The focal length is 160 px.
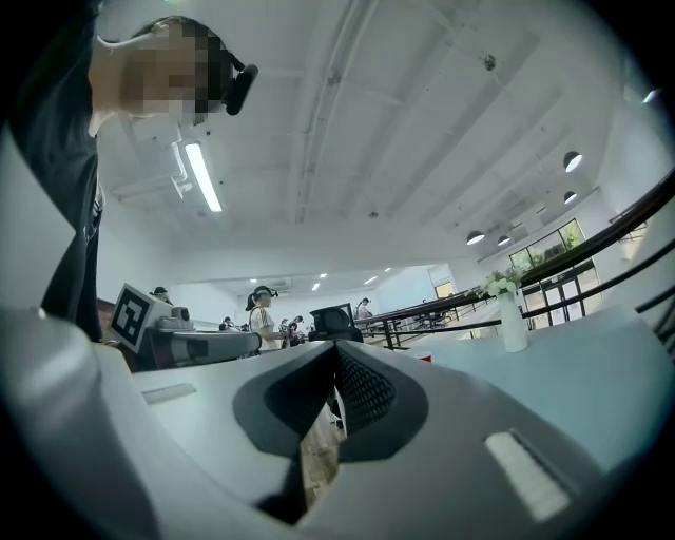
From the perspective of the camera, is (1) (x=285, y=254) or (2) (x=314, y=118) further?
(1) (x=285, y=254)

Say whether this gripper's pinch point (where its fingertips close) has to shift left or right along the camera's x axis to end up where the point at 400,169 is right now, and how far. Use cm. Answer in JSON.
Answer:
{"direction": "right", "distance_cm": 139.0}

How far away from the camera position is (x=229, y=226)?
126.09 inches

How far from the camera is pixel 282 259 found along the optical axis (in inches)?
135.78

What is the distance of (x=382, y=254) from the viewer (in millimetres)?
4388

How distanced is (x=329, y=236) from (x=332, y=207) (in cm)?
73.7

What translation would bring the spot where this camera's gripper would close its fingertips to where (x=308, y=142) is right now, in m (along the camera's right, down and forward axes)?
(-0.413, -1.825, 1.872)

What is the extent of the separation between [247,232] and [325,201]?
195.4 cm

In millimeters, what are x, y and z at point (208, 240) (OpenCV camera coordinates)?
(-2901, -527, 3000)

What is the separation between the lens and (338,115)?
1.877 metres

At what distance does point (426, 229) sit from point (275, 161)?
515.6 centimetres

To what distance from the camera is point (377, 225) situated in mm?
4549

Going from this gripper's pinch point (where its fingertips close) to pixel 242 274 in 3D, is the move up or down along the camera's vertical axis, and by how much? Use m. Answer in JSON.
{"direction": "down", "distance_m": 0.166}

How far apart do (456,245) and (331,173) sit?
576.7cm

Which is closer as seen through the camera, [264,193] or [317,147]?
[317,147]

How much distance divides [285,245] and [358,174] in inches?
87.59

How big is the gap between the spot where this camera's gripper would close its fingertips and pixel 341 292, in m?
6.126

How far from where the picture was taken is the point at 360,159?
271.5 centimetres

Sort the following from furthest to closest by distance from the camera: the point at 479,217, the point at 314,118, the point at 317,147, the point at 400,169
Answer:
the point at 479,217, the point at 400,169, the point at 317,147, the point at 314,118

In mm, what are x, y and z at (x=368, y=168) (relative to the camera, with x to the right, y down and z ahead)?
(636, -1957, 2928)

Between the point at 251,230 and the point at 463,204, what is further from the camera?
the point at 463,204

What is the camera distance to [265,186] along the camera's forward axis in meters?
2.698

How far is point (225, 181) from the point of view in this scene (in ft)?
7.598

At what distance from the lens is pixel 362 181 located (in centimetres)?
325.3

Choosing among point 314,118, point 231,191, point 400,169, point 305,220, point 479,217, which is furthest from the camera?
point 479,217

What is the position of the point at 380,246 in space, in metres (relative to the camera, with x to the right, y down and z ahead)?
(1.219, -0.517, 4.430)

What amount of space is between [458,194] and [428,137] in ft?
7.256
